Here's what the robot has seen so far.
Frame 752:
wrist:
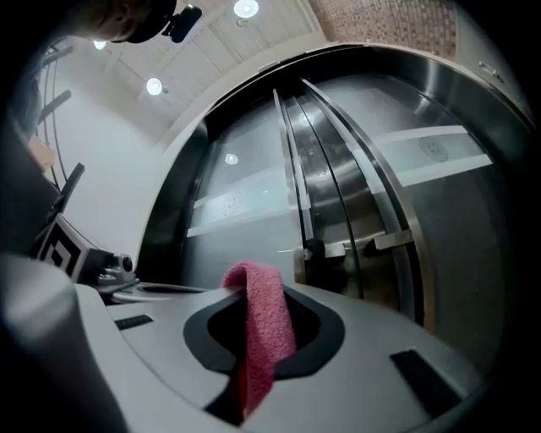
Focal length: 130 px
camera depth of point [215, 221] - 0.58 m
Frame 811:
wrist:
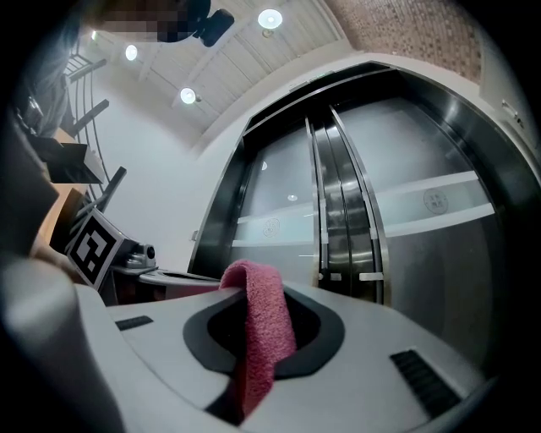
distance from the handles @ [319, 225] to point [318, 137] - 0.77 m
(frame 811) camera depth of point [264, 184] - 1.03 m
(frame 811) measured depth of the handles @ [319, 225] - 0.52 m
